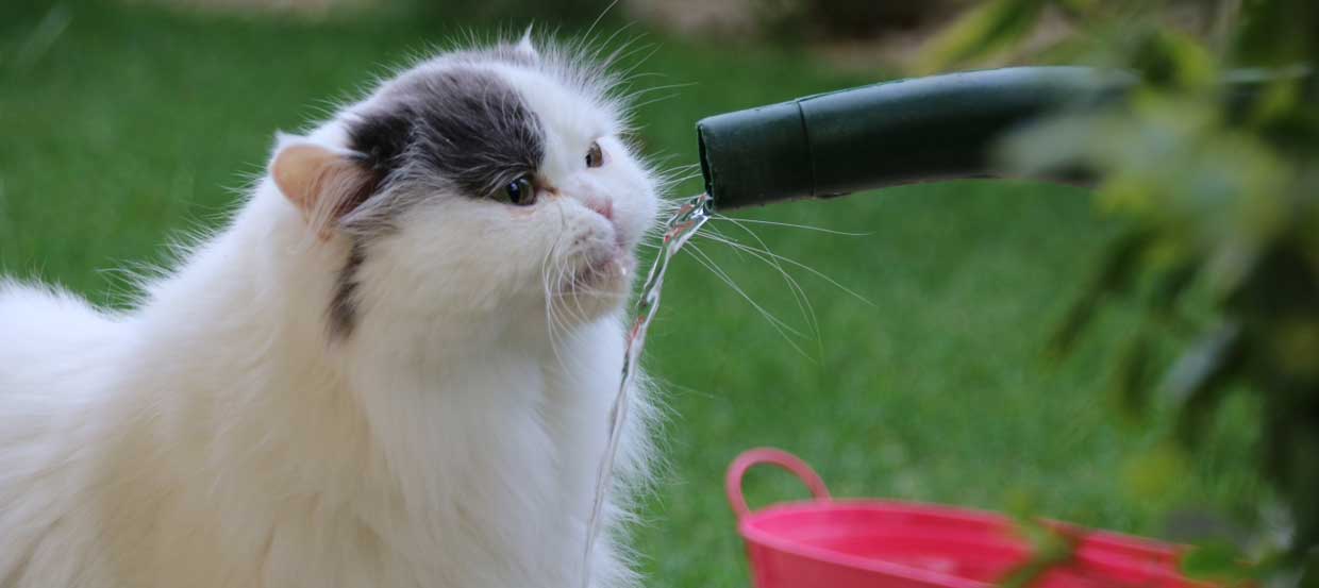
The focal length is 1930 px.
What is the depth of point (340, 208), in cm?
63.3
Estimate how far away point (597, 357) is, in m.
0.706
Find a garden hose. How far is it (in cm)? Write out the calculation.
Position in the image: (890, 133)
Endpoints: (701, 165), (1267, 74)
Size in pixels = √((1267 − 701)² + (165 − 74)²) = 573 px
True size ≈ 17.0 cm
Depth = focal length × true size / size in pixels = 1930 × 17.0 / 573 = 57.3 cm
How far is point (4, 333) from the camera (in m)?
0.743
